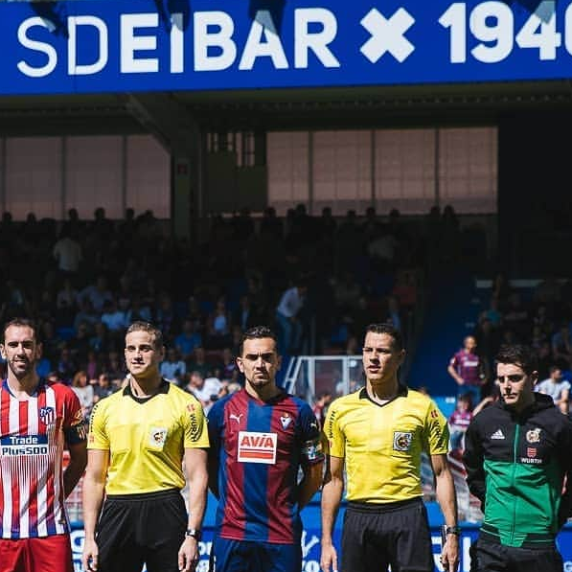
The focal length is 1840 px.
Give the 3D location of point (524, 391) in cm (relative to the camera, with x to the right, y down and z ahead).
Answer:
(125, 55, 972)

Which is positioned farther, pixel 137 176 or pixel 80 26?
pixel 137 176

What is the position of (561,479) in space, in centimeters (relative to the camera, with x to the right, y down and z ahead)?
(146, 102, 979)

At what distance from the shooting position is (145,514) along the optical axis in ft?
31.9

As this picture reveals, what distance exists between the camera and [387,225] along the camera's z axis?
3447 cm

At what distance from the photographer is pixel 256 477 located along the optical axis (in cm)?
974

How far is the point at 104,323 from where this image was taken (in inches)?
1251

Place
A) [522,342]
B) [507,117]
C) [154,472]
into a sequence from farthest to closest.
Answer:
[507,117] → [522,342] → [154,472]

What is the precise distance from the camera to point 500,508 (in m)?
9.76

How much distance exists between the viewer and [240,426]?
9821 mm

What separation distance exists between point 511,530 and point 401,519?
586 millimetres

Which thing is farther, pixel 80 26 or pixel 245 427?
pixel 80 26

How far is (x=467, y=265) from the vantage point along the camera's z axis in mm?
34521

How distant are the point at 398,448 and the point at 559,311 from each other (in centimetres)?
2174

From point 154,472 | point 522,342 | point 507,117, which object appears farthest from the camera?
point 507,117

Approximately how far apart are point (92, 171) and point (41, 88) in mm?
7265

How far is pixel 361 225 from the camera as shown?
34.4 meters

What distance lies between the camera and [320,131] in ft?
121

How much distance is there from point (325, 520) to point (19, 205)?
2922 centimetres

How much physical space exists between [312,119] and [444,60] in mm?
7415

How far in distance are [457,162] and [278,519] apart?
89.6ft

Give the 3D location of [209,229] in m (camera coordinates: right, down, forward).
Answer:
(-1.52, -1.12, 36.38)

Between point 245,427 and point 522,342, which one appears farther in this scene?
point 522,342
